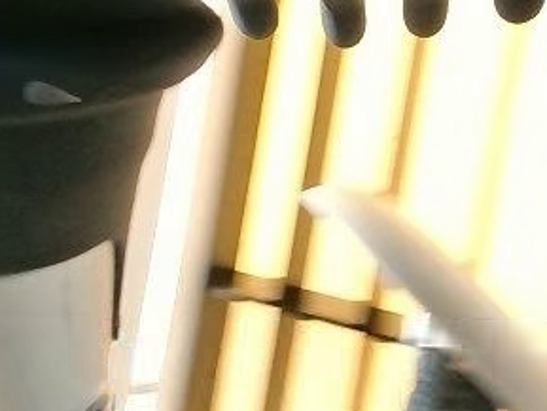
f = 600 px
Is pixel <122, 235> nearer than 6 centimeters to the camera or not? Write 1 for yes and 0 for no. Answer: 0
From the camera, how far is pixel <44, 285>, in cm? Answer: It's 7.1 centimeters away.
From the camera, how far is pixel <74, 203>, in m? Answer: 0.066 meters.
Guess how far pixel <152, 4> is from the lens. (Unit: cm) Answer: Close to 6.0 centimeters.
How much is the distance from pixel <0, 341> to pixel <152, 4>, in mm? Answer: Just about 42 millimeters.
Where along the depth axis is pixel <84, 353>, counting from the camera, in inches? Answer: It's about 3.1 inches away.
